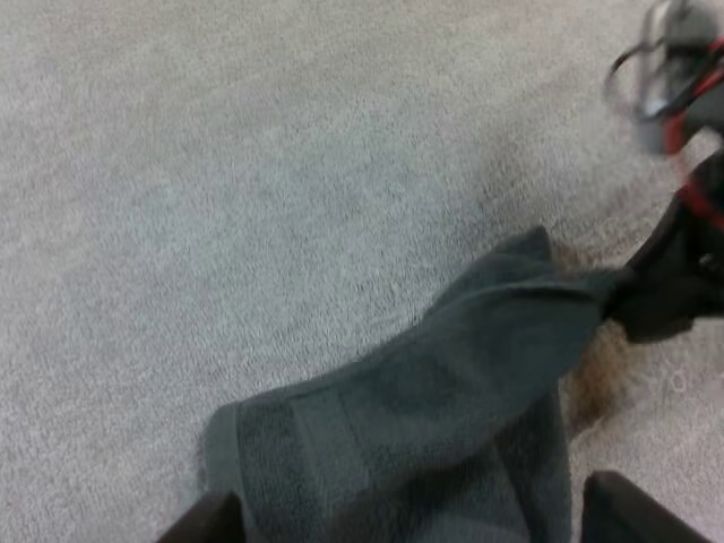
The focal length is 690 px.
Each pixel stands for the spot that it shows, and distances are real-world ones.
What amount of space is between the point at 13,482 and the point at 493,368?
0.238m

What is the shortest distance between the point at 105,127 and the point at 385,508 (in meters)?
0.287

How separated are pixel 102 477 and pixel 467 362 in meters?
0.187

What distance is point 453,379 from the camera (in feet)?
1.071

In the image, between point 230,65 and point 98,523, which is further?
point 230,65

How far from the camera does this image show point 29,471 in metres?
0.338

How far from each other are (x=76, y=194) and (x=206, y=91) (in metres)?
0.106

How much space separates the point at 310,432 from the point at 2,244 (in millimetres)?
210

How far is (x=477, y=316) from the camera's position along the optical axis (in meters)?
0.355

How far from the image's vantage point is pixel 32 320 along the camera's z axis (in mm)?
369

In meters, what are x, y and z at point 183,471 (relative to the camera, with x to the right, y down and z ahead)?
(-0.097, 0.093, 0.345)

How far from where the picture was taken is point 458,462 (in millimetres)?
313

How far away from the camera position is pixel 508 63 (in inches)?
18.94

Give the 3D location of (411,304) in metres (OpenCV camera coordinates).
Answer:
(0.019, 0.012, 0.401)

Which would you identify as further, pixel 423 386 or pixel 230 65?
pixel 230 65

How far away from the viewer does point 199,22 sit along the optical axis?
1.542 feet

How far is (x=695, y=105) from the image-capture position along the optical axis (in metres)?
0.279

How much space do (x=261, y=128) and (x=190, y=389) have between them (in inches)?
6.84

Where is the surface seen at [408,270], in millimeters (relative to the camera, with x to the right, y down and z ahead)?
(18, -8, 409)

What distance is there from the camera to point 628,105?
48.0 cm
